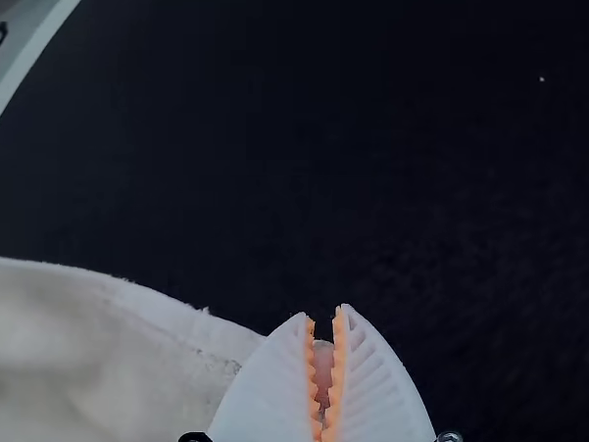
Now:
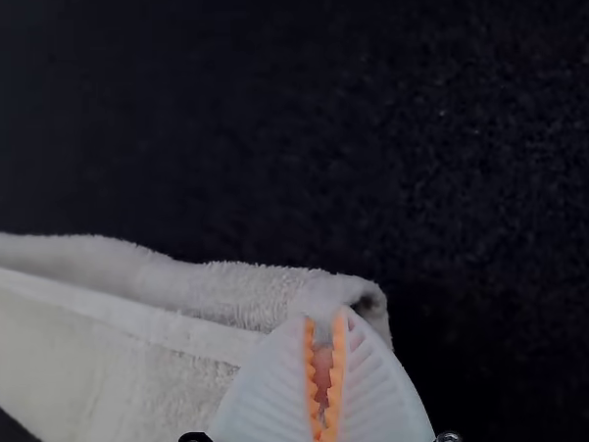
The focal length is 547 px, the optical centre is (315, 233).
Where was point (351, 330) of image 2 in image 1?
moved
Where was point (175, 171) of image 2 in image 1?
out of view
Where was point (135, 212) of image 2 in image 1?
out of view
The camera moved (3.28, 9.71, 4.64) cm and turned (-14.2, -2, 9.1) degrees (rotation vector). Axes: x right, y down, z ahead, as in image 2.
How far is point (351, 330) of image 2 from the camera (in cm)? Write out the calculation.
Match in image 1: it moved, so can't triangulate
Estimated depth: about 9.1 cm
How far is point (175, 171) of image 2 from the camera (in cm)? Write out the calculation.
Match in image 1: out of view, so can't triangulate
Estimated depth: about 21.0 cm
